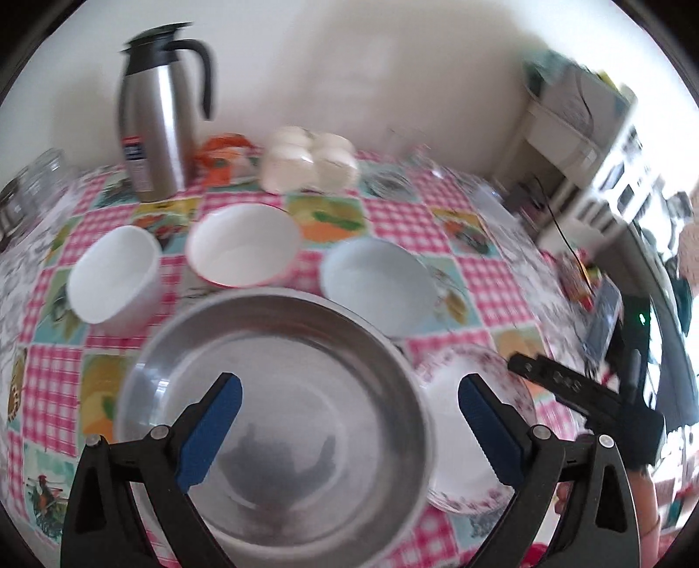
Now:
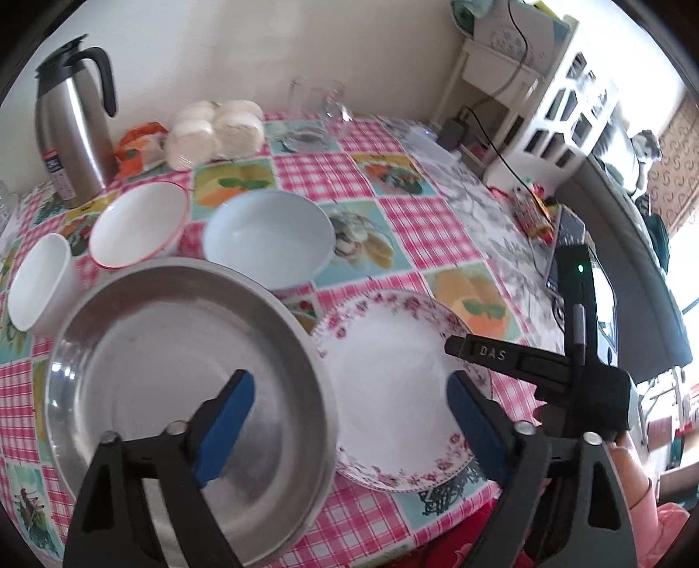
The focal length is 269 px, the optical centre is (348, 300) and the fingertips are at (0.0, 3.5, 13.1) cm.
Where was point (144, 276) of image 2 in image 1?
[261, 301]
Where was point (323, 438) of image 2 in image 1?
[422, 467]
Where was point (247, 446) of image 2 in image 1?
[342, 472]
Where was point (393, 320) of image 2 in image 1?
[468, 370]
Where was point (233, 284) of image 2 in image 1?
[355, 326]
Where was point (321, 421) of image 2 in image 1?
[421, 453]
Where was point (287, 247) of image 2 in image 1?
[389, 295]
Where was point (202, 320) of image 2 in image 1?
[314, 353]
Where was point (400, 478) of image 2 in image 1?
[462, 503]
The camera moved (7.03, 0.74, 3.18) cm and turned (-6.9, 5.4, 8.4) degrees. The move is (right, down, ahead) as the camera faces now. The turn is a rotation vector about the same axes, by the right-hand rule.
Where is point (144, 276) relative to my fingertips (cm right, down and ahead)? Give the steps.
Match in image 1: (261, 301)
Lens distortion: too large to triangulate
Depth by eye: about 16.6 cm
Right of the camera: about -16.0 cm
Down from the camera: about -1.9 cm
Offset = (right, down, depth) - fingertips = (-16.0, -1.9, 16.6) - (0.0, 3.5, 13.1) = (-16.0, -5.4, 3.5) cm
Between the fingers? no
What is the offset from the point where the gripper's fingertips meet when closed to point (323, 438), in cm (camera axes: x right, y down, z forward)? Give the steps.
Match in image 1: (422, 467)
Lens distortion: too large to triangulate
Depth by eye: about 15.2 cm
Right of the camera: about -1.5 cm
Down from the camera: about 8.7 cm
Offset = (right, down, depth) - fingertips = (-1.5, 8.7, 15.2) - (0.0, 3.5, 13.1) = (-1.5, 5.2, 2.1) cm
Between the fingers? no
